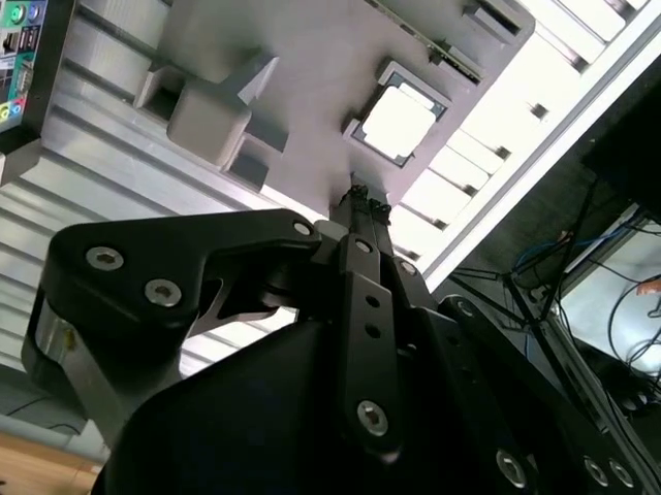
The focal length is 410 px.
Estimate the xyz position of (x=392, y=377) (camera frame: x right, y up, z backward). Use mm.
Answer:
(12, -24, -74)

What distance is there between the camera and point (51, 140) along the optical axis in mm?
332

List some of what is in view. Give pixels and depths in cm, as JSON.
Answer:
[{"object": "cpu", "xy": [400, 123], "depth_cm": 29.8}]

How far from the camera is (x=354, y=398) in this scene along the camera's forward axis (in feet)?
0.216

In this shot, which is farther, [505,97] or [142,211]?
[142,211]

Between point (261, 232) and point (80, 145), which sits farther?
point (80, 145)

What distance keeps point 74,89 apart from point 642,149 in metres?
1.279

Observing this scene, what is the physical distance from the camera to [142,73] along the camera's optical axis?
304 mm

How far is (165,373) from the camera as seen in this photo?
0.071 m

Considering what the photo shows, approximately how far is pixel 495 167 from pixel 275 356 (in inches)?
12.36

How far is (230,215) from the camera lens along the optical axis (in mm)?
105

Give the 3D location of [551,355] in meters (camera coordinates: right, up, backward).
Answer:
(0.566, -0.279, -1.035)

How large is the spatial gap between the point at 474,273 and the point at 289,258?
4.348 feet

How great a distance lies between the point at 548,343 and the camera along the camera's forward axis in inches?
41.13

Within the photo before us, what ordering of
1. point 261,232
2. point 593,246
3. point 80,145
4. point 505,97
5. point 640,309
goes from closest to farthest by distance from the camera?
point 261,232 → point 505,97 → point 80,145 → point 593,246 → point 640,309

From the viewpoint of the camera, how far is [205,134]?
179 mm

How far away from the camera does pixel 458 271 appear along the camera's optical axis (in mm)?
1326

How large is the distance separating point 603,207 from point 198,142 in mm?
1395
